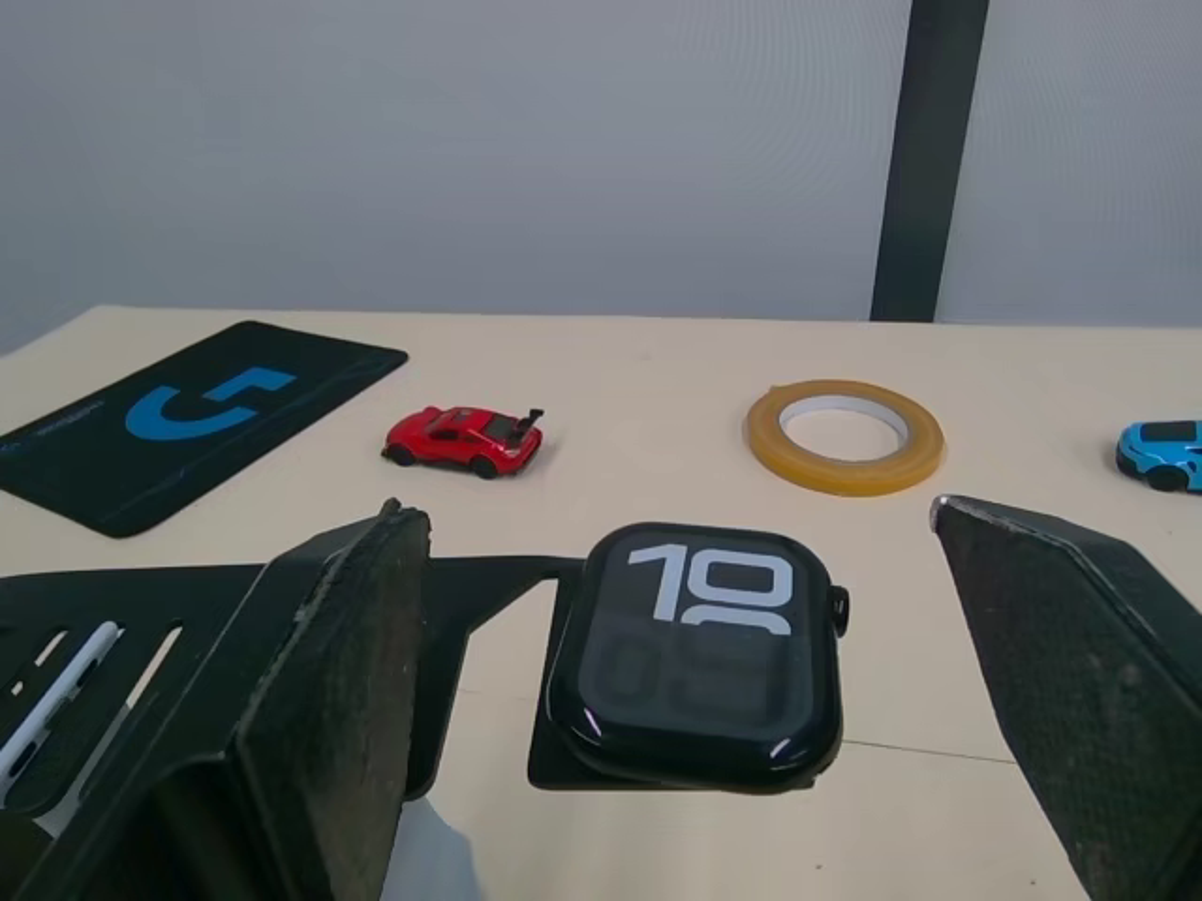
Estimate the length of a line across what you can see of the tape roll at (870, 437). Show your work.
Physical span ≈ 11.3 cm
Endpoints: (748, 437), (941, 437)
Span in pixels = 941 - 748 = 193 px
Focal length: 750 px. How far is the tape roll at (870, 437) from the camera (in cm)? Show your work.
Depth = focal length * physical span / span in pixels = 750 * 11.3 / 193 = 43.9 cm
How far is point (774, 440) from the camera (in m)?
0.45
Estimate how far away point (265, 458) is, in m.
0.50
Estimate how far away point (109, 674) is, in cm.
11.1
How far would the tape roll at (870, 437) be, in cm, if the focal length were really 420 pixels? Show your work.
Depth = focal length * physical span / span in pixels = 420 * 11.3 / 193 = 24.6 cm
